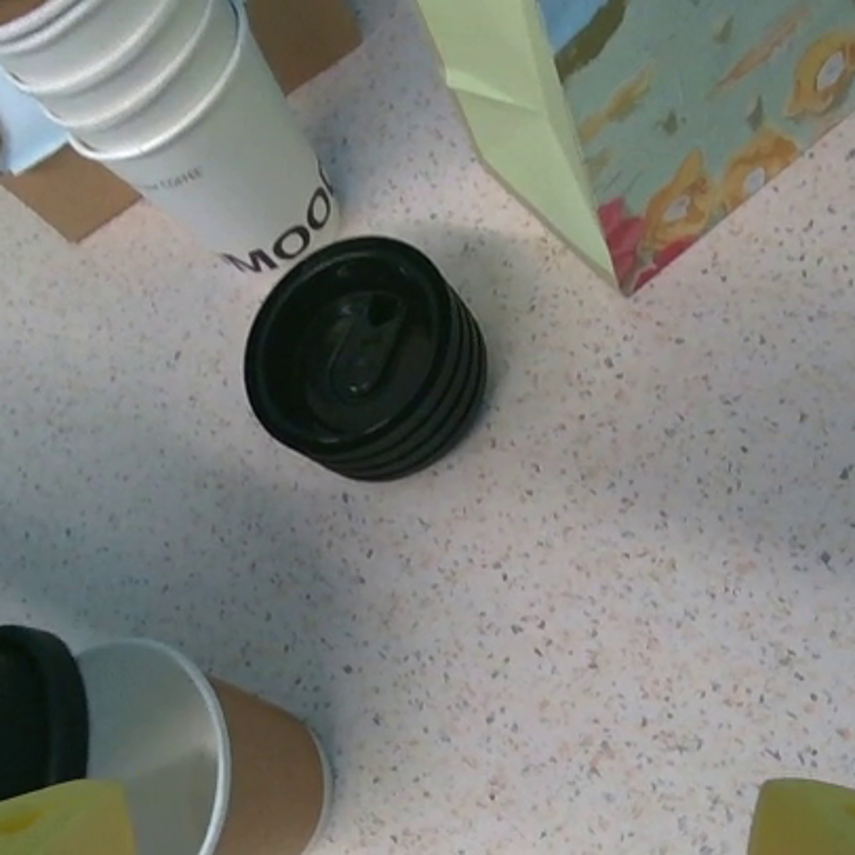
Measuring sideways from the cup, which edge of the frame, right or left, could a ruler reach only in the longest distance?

Right.

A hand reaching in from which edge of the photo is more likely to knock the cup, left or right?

Left.

